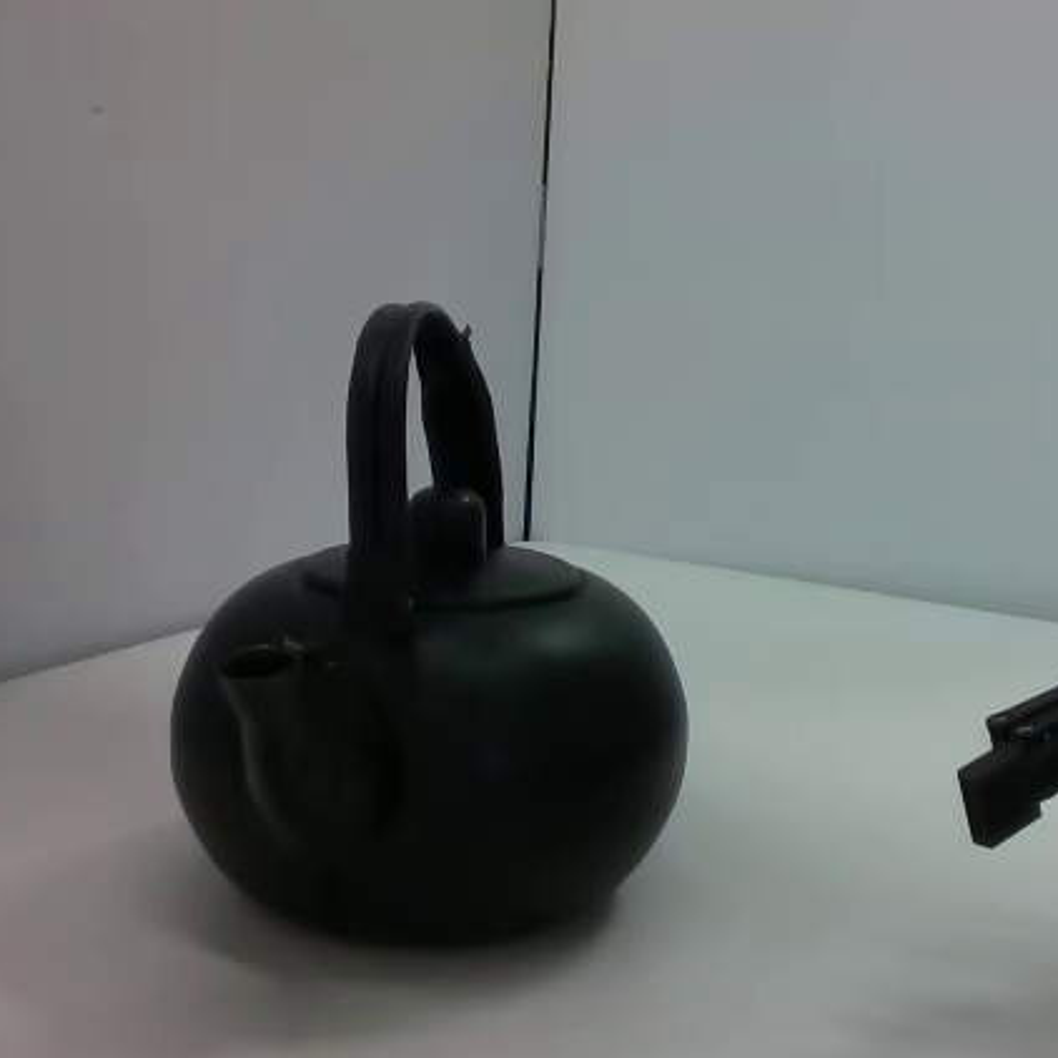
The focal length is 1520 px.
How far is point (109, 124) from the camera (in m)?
0.574
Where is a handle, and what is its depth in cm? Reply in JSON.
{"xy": [399, 337], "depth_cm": 36.5}
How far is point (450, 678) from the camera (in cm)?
35.4
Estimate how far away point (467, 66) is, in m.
0.763
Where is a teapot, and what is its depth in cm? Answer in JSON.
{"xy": [432, 720], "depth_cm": 35.0}
